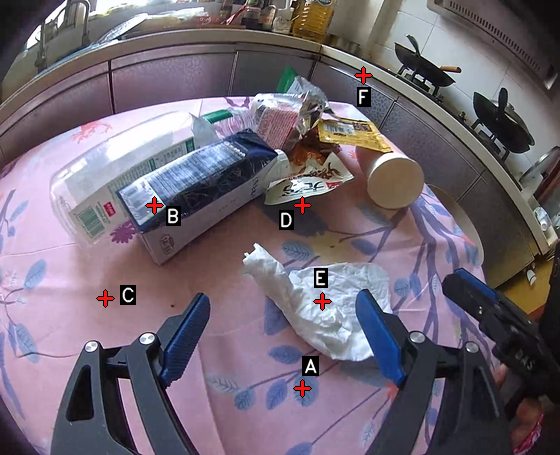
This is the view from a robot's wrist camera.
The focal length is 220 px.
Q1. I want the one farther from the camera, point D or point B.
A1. Point D is more distant.

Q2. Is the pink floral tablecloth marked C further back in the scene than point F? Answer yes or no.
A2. No

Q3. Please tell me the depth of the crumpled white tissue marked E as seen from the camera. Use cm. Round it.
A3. Close to 14 cm.

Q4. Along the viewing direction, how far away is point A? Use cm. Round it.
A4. Estimated at 12 cm.

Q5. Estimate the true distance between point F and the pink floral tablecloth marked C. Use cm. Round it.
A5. roughly 90 cm

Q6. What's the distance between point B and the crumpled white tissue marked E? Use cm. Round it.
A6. The distance is about 12 cm.

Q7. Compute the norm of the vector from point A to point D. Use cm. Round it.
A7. roughly 16 cm

